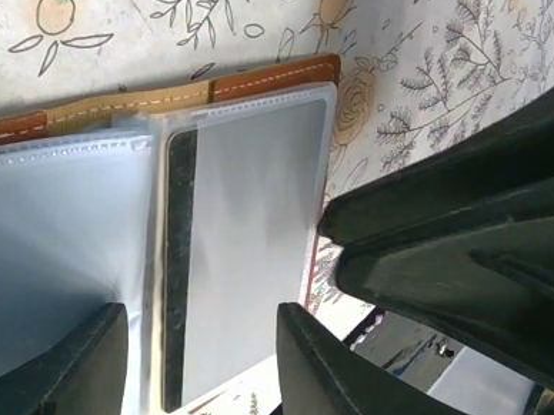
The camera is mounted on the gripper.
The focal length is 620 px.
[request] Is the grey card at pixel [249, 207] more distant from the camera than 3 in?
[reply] yes
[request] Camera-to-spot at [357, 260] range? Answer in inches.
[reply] 6.4
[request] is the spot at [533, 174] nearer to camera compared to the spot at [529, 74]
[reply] yes
